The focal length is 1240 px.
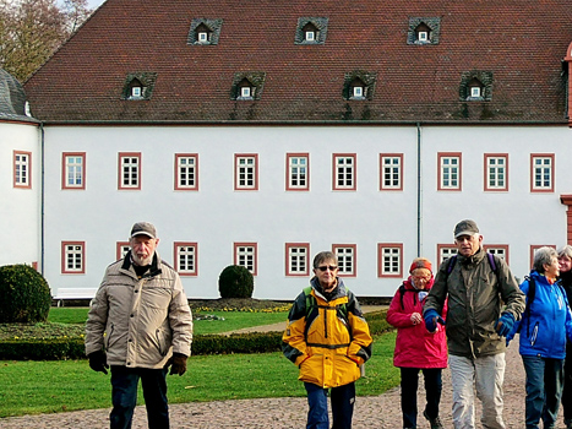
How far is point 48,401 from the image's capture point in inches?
546

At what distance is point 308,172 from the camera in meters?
41.9

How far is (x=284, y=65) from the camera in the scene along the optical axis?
4333 centimetres

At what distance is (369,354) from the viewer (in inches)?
371

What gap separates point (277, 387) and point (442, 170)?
26991 millimetres

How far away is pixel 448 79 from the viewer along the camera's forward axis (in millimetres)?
42100

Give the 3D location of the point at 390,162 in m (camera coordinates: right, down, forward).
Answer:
(3.47, -1.74, 41.47)

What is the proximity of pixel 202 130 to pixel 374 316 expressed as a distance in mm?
15982

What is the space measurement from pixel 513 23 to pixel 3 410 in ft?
111

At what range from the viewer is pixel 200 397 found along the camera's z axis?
14.1m

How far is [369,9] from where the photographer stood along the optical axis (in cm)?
4515

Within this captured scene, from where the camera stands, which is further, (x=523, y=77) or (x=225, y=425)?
(x=523, y=77)

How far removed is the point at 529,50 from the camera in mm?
42422

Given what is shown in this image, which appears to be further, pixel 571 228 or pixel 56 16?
pixel 56 16

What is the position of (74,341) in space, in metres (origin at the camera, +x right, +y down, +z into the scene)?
(-3.35, 2.01, 20.02)

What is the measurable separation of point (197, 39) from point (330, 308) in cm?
3627

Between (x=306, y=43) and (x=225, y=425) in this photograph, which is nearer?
(x=225, y=425)

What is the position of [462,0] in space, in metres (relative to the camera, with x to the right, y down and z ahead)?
(6.41, -7.78, 45.02)

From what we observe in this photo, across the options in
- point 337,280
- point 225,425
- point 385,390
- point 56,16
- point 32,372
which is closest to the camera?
point 337,280

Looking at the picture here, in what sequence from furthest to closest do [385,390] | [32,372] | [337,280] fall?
[32,372] > [385,390] > [337,280]

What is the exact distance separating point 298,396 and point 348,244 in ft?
90.7

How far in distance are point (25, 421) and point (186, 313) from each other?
378 centimetres

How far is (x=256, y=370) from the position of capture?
17325 mm
